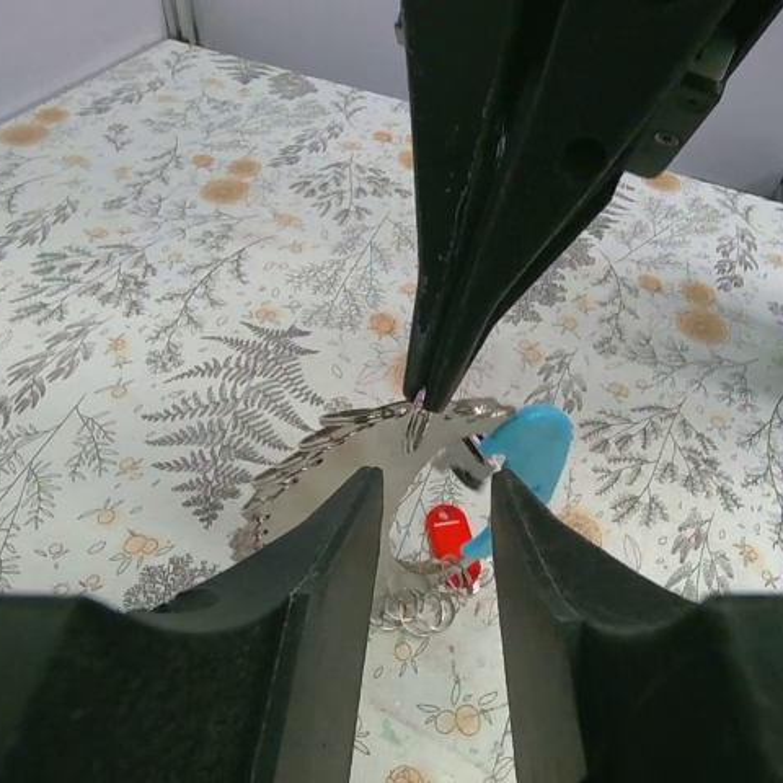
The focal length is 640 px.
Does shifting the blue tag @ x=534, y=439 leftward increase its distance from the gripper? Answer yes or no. no
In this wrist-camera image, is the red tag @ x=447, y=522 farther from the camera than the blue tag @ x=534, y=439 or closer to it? farther
